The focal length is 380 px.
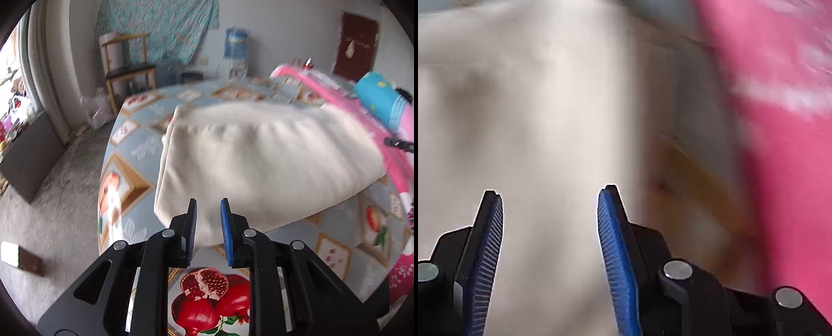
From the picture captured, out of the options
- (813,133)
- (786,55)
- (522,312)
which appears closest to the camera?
(522,312)

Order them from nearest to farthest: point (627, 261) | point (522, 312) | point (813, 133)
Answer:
point (627, 261), point (522, 312), point (813, 133)

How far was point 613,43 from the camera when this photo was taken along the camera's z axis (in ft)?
0.686

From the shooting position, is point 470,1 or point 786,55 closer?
point 786,55

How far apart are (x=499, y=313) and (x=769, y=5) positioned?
30.2cm

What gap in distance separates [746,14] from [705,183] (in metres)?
0.173

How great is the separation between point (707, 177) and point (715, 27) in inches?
5.42

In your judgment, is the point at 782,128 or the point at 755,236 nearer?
the point at 755,236

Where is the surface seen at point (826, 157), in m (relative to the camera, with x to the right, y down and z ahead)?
(0.130, -0.002, 0.218)

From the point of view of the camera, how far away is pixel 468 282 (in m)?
0.074

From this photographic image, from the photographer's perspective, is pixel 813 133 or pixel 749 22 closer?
pixel 813 133

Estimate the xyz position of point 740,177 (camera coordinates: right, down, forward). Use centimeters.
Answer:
(6.7, 0.7, 21.2)

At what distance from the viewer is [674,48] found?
0.835ft

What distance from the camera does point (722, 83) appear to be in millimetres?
246

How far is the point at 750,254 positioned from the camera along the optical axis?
19.0cm

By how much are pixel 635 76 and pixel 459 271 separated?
14.8cm

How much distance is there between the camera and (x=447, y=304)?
6.7cm

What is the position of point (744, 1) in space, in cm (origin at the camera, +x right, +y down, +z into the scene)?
(11.2, -14.0, 30.0)

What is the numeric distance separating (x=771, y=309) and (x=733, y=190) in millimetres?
137

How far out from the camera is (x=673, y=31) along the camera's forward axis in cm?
26.4

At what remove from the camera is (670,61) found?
247mm

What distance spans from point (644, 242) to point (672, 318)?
2.6cm

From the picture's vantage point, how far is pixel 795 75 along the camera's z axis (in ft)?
0.826
